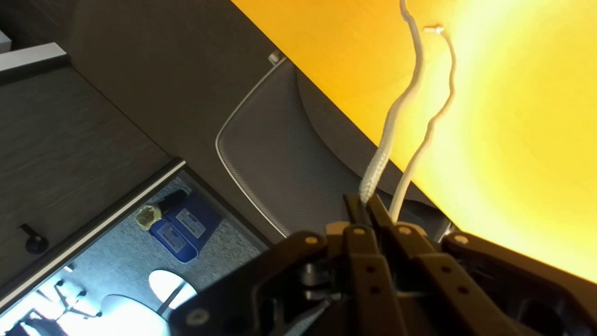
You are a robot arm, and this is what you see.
- Depth estimate for the surface at (139,163), please.
A. 3.50 m B. 8.82 m C. 5.56 m D. 2.21 m
- D. 2.21 m
- Depth estimate for the surface at (463,304), please.
A. 0.12 m B. 0.08 m
- B. 0.08 m
- Depth estimate for the surface at (59,15), please.
A. 2.11 m B. 0.33 m C. 1.13 m D. 0.61 m
- A. 2.11 m
- Depth estimate for the surface at (66,225), please.
A. 3.22 m B. 1.75 m
- B. 1.75 m
